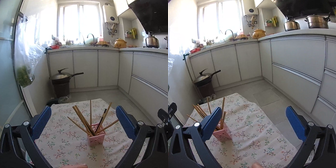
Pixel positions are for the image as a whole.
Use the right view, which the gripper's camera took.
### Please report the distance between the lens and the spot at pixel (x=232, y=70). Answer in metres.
1.296

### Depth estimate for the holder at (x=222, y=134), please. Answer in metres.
0.292

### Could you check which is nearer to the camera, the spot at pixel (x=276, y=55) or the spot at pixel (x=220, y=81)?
spot at pixel (x=276, y=55)

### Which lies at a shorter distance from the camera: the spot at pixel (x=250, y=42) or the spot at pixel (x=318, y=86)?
spot at pixel (x=318, y=86)

